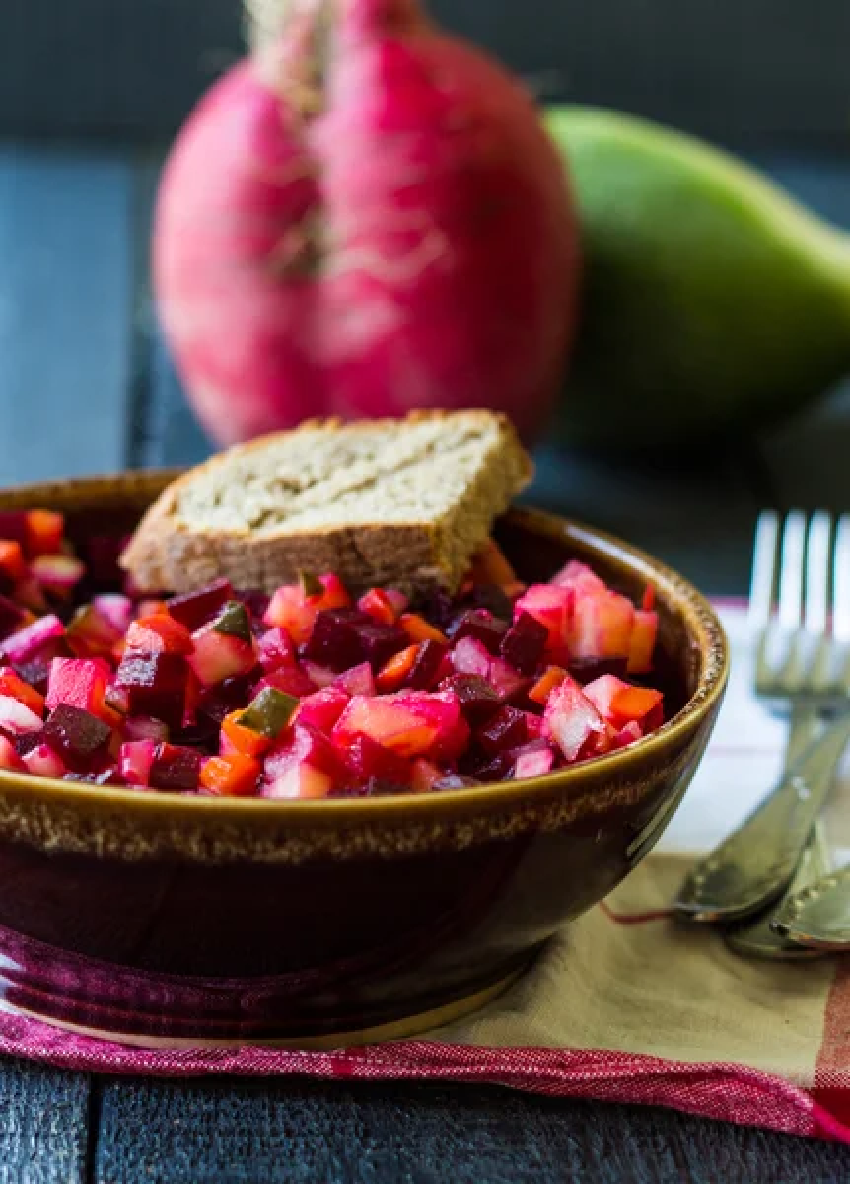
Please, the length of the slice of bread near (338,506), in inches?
around 3.2 in
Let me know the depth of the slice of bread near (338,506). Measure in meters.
It's roughly 0.567 m from the lens.
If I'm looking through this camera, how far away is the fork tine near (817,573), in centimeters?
About 64.9 cm.
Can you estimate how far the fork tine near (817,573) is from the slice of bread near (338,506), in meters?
That's roughly 0.137 m.
